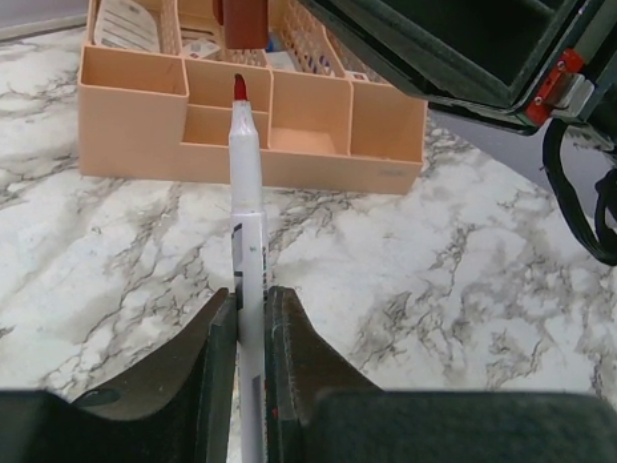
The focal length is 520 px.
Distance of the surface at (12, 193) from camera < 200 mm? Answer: No.
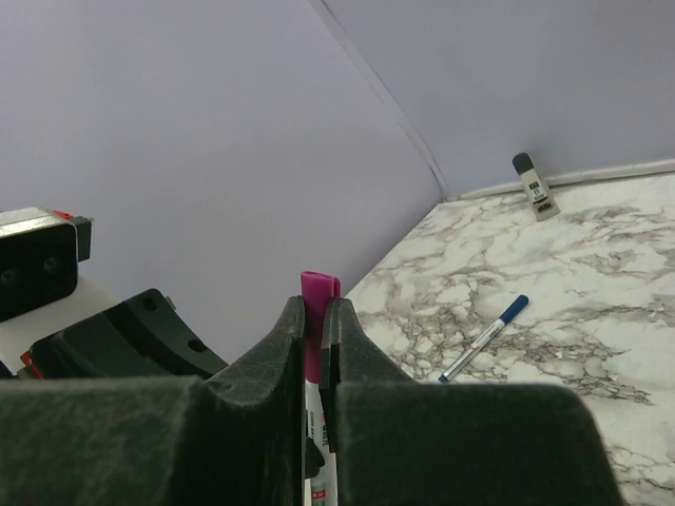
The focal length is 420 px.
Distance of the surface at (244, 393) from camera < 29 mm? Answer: No.
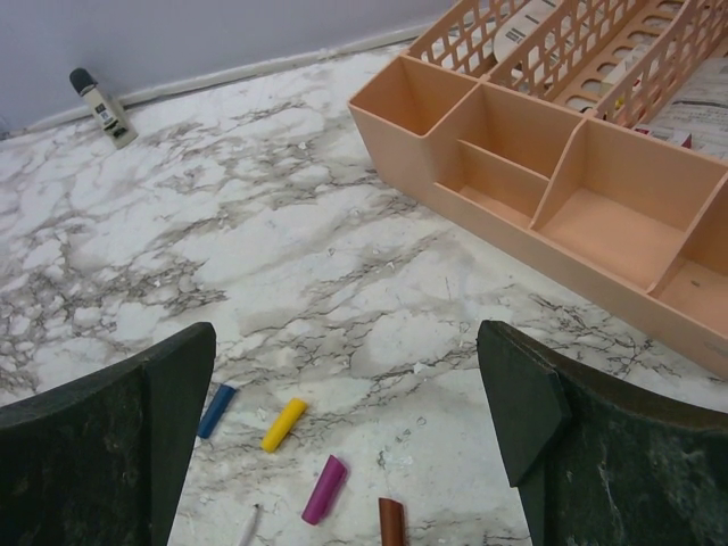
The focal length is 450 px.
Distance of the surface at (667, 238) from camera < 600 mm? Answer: Yes.
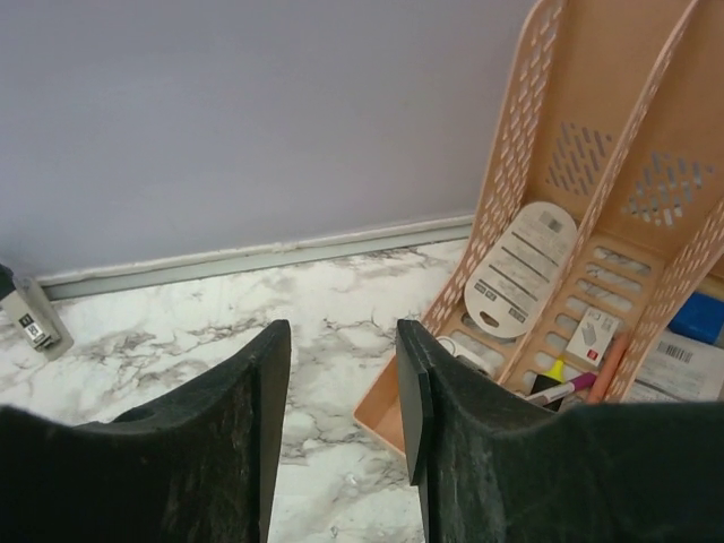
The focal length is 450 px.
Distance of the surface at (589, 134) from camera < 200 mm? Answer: No.
